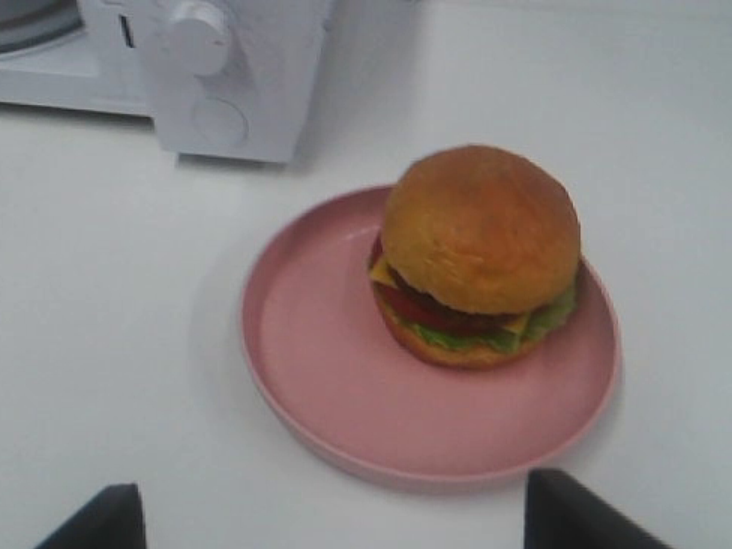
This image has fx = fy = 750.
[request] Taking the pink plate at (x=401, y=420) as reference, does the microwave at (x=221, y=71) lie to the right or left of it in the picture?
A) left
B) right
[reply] A)
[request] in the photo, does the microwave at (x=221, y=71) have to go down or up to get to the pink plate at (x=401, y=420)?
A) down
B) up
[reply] A)
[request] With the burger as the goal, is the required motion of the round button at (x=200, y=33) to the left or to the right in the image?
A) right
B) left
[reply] A)
